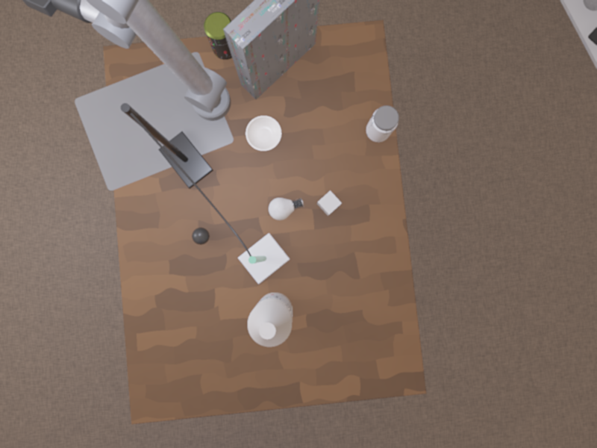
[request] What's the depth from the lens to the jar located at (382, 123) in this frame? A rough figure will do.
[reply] Estimated at 1.07 m.
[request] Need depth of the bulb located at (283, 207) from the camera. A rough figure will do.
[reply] I'd say 1.12 m.
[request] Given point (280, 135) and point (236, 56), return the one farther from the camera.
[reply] It would be point (280, 135).
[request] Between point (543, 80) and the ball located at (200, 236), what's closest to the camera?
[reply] The ball located at (200, 236), it seems.
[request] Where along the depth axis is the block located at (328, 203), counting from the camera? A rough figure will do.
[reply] Depth: 1.13 m.
